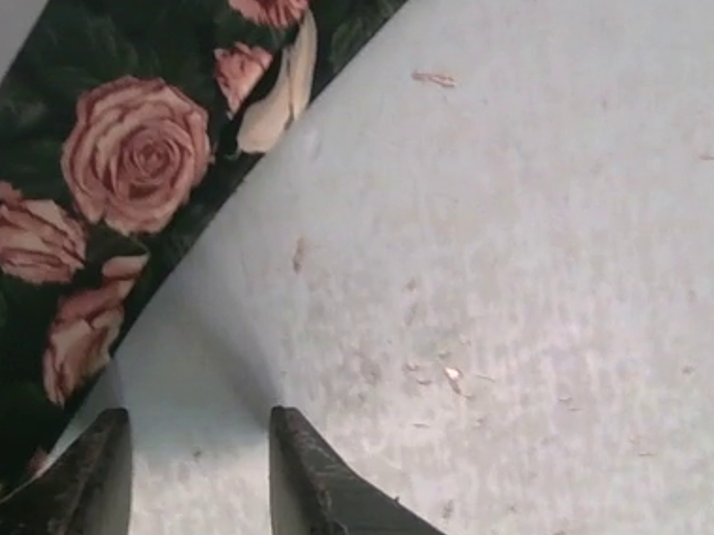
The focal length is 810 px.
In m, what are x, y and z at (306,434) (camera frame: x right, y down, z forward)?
(-0.008, 0.026, 0.125)

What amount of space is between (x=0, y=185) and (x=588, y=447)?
0.406 ft

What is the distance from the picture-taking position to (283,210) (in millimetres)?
142

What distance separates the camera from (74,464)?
10.3 cm

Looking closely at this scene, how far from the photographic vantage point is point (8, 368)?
4.70 inches

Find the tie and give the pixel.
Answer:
(106, 194)

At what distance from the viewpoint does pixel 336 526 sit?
0.287 ft

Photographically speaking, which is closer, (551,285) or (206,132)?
(206,132)

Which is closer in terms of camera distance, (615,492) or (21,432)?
(21,432)

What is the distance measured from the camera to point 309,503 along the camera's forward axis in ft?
0.313

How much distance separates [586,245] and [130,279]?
8.4 centimetres

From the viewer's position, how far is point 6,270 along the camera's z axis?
11.6 centimetres

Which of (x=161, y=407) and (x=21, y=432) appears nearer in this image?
(x=21, y=432)

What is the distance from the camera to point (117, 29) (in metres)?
0.115

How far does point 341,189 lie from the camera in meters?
0.144

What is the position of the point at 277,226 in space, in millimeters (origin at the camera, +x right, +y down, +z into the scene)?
(-14, -7, 142)
